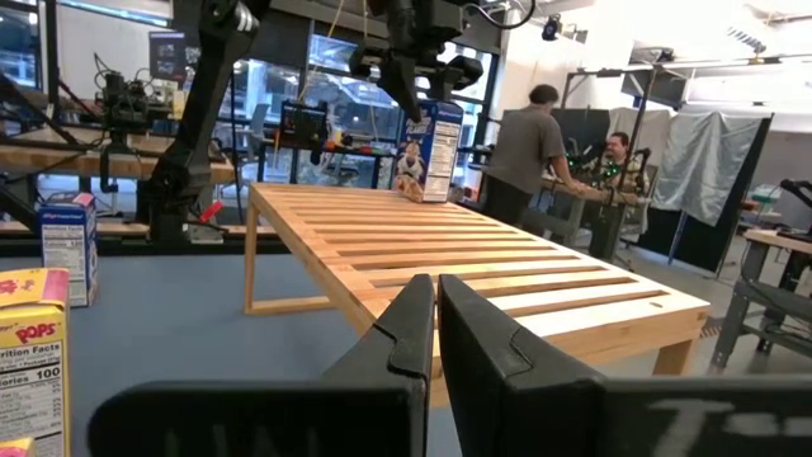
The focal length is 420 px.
how much further does the gripper need to advance to be level with the small blue cardboard cereal box at [429, 137]
Roughly is fine. Don't use digits.
Four hundred nine millimetres.

